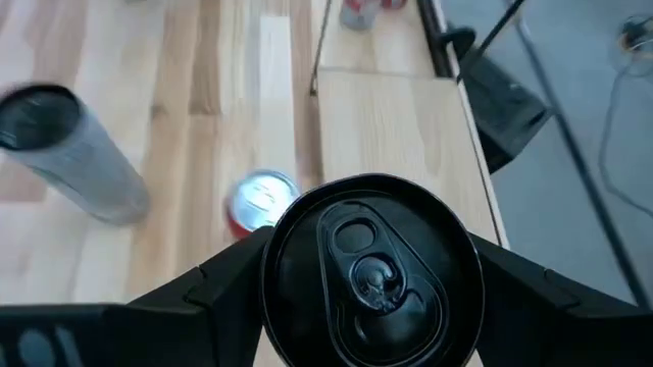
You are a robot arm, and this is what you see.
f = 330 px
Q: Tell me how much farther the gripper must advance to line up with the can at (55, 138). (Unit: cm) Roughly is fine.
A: 11 cm.
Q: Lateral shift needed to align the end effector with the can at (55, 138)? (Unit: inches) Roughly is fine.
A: Left by 7 in.
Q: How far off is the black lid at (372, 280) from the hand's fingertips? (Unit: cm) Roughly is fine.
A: 3 cm.
